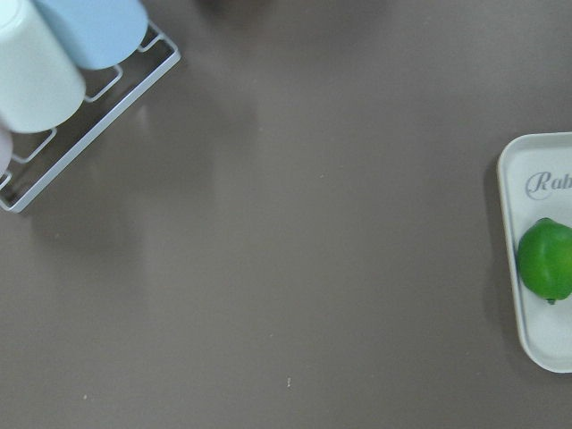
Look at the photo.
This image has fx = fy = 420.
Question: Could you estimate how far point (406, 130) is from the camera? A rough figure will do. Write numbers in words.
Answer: sixteen inches

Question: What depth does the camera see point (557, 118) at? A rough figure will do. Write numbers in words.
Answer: sixteen inches

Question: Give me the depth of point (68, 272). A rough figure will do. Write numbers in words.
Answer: sixteen inches

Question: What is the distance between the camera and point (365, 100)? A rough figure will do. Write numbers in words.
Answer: seventeen inches

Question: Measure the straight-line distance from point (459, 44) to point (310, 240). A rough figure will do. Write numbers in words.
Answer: ten inches

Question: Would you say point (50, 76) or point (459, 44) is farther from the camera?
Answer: point (459, 44)

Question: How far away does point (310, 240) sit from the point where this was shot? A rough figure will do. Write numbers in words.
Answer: sixteen inches

